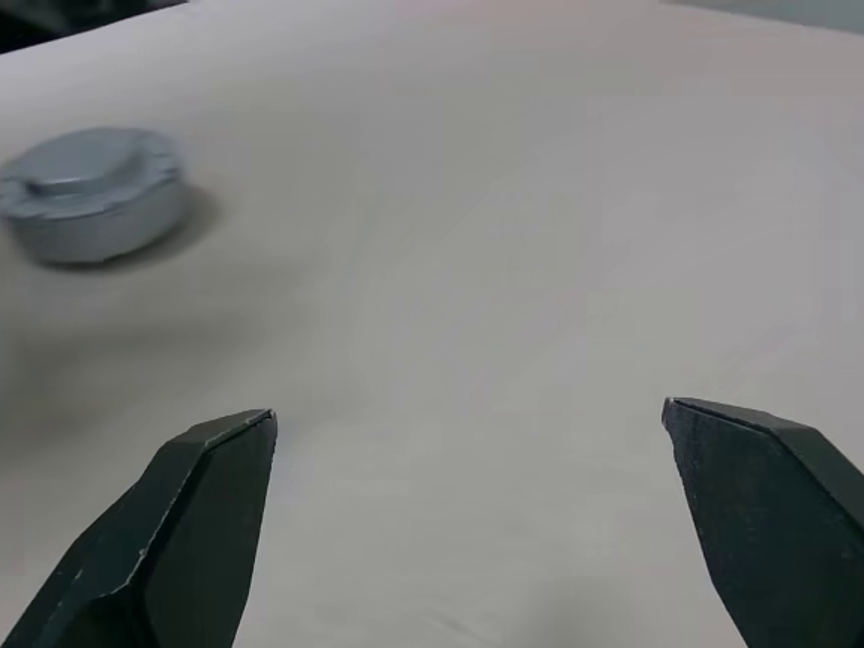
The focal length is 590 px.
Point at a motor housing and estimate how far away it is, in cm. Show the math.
Position in the image: (87, 194)
Endpoints: (6, 225), (180, 164)
Apparent size = sqrt((180 - 6)^2 + (225 - 164)^2) = 184 px
Real size: about 9.0 cm
Distance = focal length * real size / apparent size = 590 * 9.0 / 184 = 28.9 cm
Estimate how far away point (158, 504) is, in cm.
6.7
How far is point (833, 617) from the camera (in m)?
0.065
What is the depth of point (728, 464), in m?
0.085
